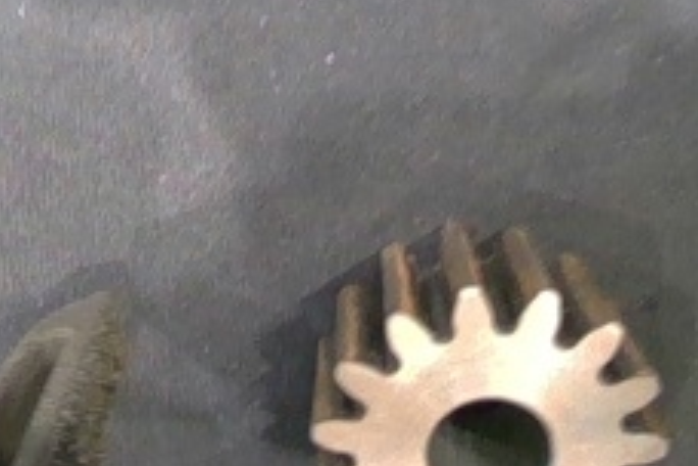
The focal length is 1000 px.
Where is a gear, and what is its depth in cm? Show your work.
Location: (430, 372)
Endpoints: (312, 426), (656, 390)
Size in pixels = √((656 − 312)² + (426 − 390)²) = 346 px
Physical size ≈ 3.9 cm
Depth = focal length × physical size ÷ size in pixels = 1000 × 3.9 ÷ 346 = 11.3 cm
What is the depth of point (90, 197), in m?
0.13
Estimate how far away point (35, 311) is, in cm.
13.9
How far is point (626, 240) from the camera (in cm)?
13.2
